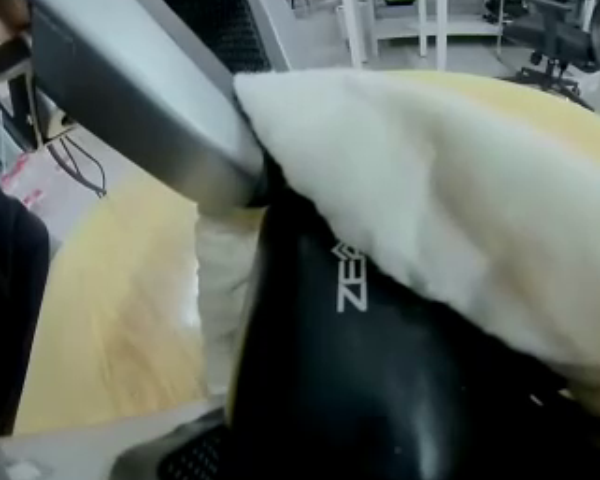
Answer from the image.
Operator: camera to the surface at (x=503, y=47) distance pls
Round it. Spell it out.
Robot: six feet
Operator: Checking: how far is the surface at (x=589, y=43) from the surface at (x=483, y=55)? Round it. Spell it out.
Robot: four feet
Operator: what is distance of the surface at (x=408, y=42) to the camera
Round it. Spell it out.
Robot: eight feet
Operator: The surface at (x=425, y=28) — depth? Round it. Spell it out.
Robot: six feet
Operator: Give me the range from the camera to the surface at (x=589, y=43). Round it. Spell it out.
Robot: three feet
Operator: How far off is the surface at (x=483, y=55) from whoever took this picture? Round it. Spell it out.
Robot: six feet
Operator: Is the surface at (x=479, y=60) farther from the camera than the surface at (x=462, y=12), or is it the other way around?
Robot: the surface at (x=462, y=12)
